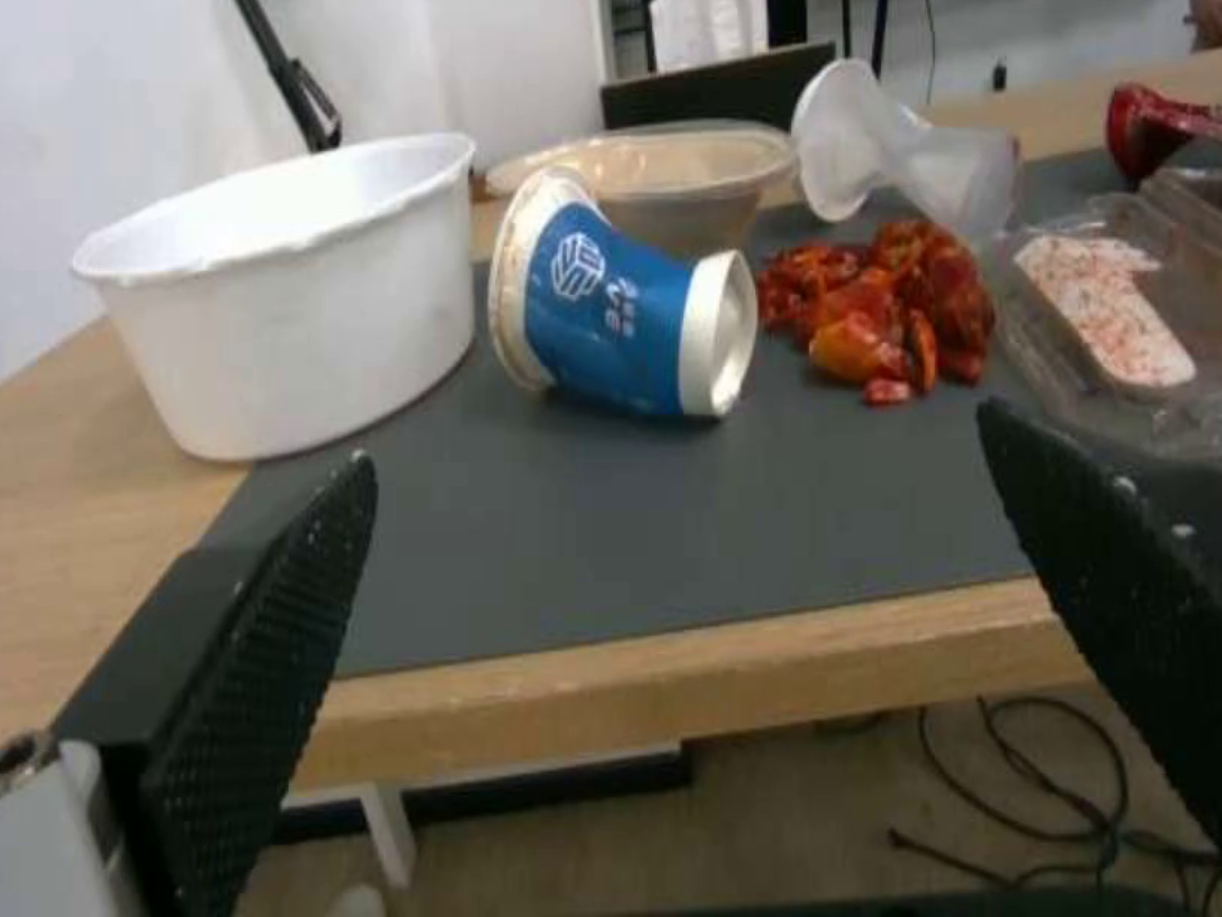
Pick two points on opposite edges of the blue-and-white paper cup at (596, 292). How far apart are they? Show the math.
Physical size ~ 13.1 cm
Endpoints: (491, 266), (757, 332)
Apparent size = sqrt((757 - 491)**2 + (332 - 266)**2) = 274 px
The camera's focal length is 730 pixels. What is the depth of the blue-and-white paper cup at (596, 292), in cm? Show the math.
Depth = focal length * physical size / apparent size = 730 * 13.1 / 274 = 34.9 cm
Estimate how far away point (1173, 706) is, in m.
0.08
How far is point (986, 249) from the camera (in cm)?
42.0
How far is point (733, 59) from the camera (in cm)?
70.5
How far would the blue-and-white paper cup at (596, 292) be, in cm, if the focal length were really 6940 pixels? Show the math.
Depth = focal length * physical size / apparent size = 6940 * 13.1 / 274 = 331.8 cm
